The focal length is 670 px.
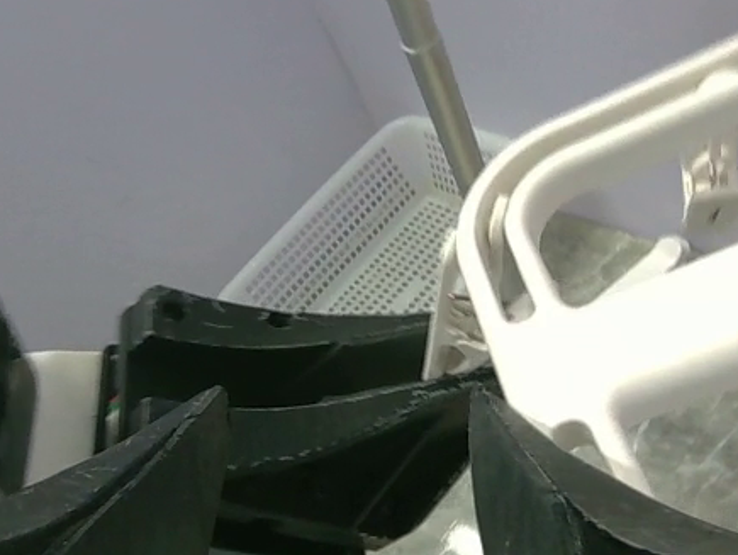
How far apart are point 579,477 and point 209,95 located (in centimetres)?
72.4

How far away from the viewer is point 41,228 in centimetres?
66.4

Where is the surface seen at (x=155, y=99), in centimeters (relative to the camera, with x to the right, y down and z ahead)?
(-22.3, -18.4, 70.6)

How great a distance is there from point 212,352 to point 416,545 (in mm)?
470

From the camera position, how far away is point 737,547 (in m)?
0.063

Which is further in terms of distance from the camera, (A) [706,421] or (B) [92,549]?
(A) [706,421]

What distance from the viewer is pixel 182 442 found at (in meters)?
0.111

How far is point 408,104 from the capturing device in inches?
32.61

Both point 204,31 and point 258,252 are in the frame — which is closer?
point 204,31

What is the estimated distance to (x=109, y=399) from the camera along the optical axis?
19.2 cm

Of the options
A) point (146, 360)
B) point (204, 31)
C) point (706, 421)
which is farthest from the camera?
point (204, 31)

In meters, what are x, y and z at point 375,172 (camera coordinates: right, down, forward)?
(0.008, -0.129, 0.842)

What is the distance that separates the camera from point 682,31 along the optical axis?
0.499 meters

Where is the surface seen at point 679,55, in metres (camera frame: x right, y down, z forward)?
(0.236, -0.168, 0.516)

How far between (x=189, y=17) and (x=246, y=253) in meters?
0.275

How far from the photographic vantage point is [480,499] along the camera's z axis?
0.128 m

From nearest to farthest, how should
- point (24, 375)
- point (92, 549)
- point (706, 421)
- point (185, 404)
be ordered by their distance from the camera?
point (92, 549) < point (185, 404) < point (24, 375) < point (706, 421)

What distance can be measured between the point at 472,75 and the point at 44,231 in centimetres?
46.1

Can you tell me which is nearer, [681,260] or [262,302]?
[681,260]

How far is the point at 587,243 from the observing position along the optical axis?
0.730 metres

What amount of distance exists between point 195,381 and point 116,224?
0.568 m

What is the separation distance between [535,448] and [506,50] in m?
0.596

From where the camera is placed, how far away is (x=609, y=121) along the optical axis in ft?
0.582
